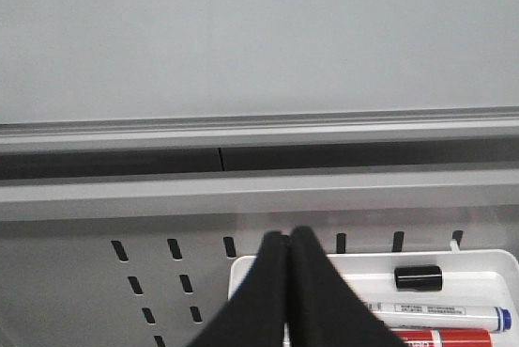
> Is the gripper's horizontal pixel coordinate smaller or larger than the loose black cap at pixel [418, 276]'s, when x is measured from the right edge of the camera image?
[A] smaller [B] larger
[B] larger
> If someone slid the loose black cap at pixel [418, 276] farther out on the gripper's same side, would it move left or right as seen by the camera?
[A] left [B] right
[B] right
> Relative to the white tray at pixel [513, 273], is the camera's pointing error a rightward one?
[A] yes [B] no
[B] no
